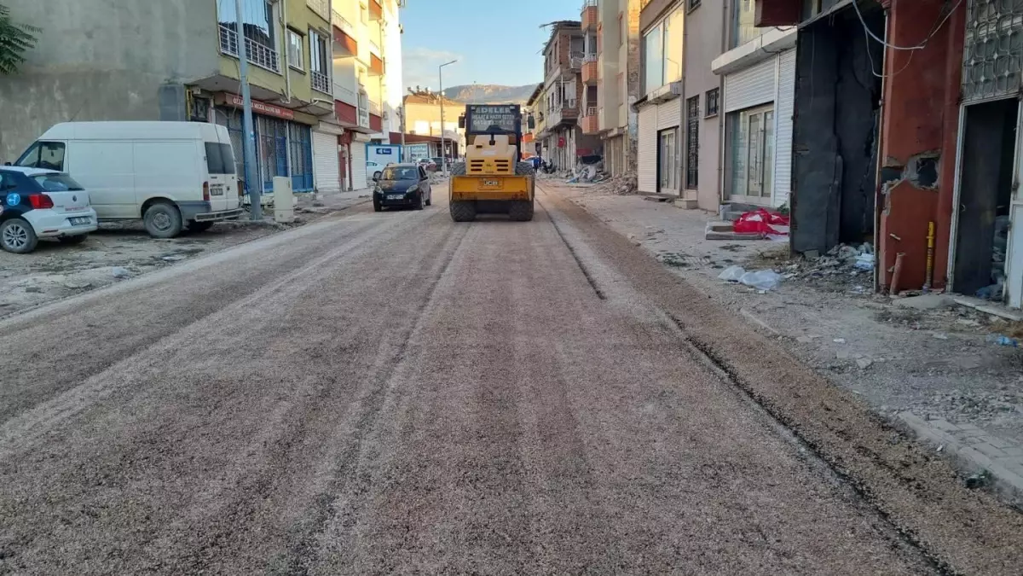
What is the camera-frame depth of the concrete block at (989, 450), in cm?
402.7
